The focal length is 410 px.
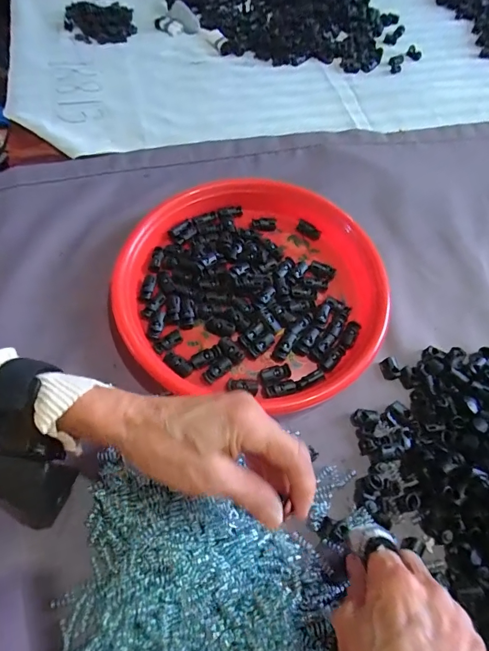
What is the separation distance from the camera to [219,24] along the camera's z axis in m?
0.627

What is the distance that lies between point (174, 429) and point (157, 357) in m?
0.144

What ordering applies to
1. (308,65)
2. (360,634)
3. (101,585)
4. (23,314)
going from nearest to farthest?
(360,634)
(101,585)
(23,314)
(308,65)

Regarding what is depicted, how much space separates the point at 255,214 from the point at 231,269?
86 millimetres

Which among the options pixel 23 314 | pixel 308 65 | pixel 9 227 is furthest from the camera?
pixel 308 65

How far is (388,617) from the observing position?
21.4cm

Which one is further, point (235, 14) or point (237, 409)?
point (235, 14)

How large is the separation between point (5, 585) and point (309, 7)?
80.2cm

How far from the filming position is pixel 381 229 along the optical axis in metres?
0.459

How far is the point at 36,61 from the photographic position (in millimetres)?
587

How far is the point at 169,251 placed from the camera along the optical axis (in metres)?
0.428

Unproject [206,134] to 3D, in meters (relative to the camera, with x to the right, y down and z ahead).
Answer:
(-0.048, -0.242, 0.523)

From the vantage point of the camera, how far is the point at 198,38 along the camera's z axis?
24.52 inches

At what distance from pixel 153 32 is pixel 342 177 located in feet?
1.305

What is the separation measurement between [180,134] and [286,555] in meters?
0.476

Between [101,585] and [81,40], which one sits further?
[81,40]

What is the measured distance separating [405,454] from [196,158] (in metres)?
0.393

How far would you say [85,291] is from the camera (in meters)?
0.395

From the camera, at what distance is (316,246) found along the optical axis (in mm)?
452

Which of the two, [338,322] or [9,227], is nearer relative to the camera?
[338,322]

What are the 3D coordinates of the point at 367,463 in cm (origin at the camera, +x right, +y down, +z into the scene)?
(10.4, 11.7, 34.9)

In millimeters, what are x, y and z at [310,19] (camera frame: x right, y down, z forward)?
(99, -462, 621)

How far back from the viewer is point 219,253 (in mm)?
421
